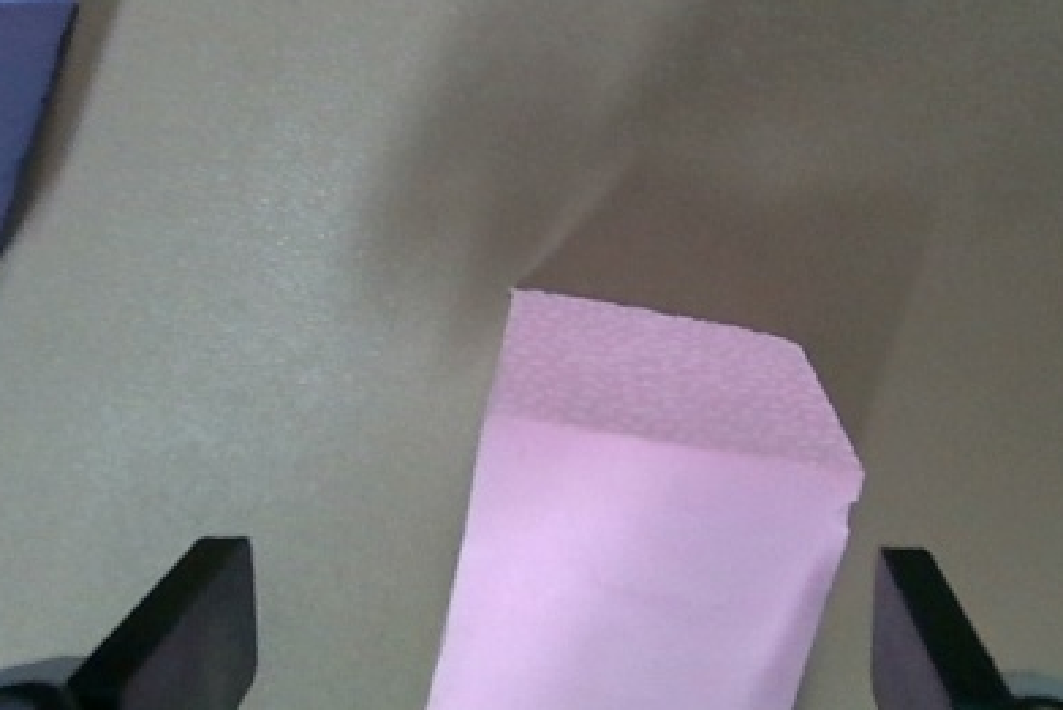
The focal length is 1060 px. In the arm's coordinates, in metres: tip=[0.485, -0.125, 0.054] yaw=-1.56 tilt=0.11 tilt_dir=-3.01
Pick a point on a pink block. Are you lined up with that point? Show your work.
Pink block: at (667, 477)
Going straight down, the gripper lands at: (565, 594)
Gap right in the picture ≈ 0.016 m
Gap up in the picture ≈ 0.020 m
Picture right, in the arm's axes = (cos(yaw), sin(yaw)) = (cos(-1.56), sin(-1.56)) = (0.011, -1.000)
Picture up, in the arm's axes = (-sin(yaw), cos(yaw)) = (1.000, 0.011)
Move = gap right * picture right + gap up * picture up = 0.016 * (0.011, -1.000) + 0.020 * (1.000, 0.011) = (0.020, -0.016) m
Goal = tip + move = (0.485, -0.125) + (0.020, -0.016) = (0.505, -0.141) m
Distance to move = sqrt(0.020^2 + (-0.016)^2) = 0.026 m
Lined up (within 0.02 m)? 0.026 >= 0.02, so no
